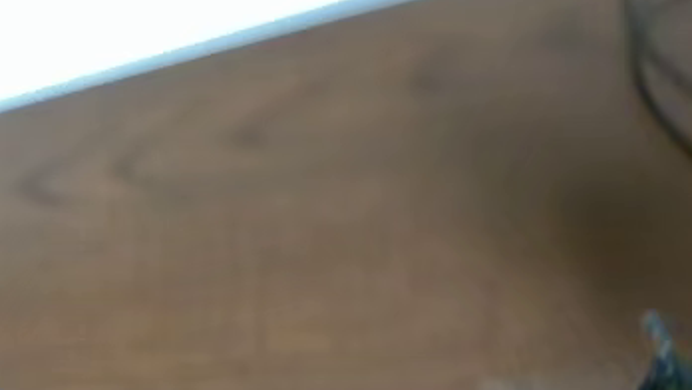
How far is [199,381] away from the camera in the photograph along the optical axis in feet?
1.281

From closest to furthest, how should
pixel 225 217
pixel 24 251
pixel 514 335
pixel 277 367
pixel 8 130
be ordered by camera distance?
pixel 514 335
pixel 277 367
pixel 225 217
pixel 24 251
pixel 8 130

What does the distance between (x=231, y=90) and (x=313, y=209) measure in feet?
0.458

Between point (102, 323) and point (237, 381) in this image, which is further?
point (102, 323)

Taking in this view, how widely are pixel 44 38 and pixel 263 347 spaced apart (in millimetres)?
329

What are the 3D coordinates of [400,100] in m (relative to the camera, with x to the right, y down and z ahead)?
(0.037, -0.066, 0.451)

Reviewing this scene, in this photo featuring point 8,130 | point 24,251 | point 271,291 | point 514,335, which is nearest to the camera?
point 514,335

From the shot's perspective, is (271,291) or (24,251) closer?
(271,291)

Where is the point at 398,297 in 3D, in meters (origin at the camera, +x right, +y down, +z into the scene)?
(0.030, 0.060, 0.380)

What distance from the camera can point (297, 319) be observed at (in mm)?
392

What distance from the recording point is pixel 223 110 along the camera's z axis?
498 mm

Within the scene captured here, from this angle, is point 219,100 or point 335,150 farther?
point 219,100

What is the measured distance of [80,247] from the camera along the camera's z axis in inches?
18.60

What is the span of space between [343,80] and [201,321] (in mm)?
200

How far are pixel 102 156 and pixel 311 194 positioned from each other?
7.63 inches

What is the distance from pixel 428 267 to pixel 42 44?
0.376m

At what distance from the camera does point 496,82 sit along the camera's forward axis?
17.13 inches

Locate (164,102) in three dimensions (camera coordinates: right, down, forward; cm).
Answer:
(-15.1, -7.6, 52.3)

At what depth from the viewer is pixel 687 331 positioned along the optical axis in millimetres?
328

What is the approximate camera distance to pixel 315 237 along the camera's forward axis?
0.417m

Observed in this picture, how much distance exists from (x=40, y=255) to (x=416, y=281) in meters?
0.292

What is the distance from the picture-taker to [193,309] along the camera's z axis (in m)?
0.417

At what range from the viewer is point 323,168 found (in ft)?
1.452
